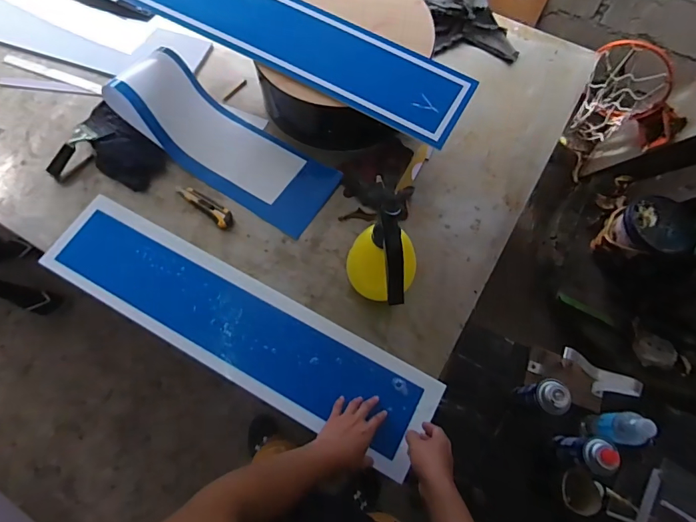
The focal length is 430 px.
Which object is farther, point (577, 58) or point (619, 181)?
point (619, 181)

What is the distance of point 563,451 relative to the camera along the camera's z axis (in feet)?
3.02

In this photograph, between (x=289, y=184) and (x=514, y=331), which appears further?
(x=514, y=331)

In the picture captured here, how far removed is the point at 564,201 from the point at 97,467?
2.00 meters

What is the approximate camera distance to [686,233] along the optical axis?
4.636 feet

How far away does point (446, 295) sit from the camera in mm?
910

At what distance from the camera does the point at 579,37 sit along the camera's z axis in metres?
1.77

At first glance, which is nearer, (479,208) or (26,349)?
(479,208)

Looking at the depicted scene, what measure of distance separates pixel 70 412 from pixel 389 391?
1.23m

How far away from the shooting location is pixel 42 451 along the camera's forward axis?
1430 millimetres

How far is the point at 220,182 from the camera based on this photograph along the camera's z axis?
39.68 inches

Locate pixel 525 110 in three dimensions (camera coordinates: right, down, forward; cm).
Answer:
(43.7, -37.0, 105.5)

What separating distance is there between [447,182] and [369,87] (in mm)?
284

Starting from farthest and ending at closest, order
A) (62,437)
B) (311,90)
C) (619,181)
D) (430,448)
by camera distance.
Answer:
(619,181)
(62,437)
(311,90)
(430,448)

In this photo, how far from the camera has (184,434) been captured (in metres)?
1.48

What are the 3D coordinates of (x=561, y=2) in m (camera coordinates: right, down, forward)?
(0.852, -1.032, 1.718)

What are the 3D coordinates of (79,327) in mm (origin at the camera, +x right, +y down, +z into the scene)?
(-974, 240, 1559)

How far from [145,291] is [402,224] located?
1.892 ft

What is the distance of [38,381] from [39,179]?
0.88 m

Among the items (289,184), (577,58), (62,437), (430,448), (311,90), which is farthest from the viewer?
(62,437)

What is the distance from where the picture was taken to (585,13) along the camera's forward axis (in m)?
1.70

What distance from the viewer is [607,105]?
1650mm

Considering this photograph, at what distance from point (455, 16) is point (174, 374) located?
1456 millimetres
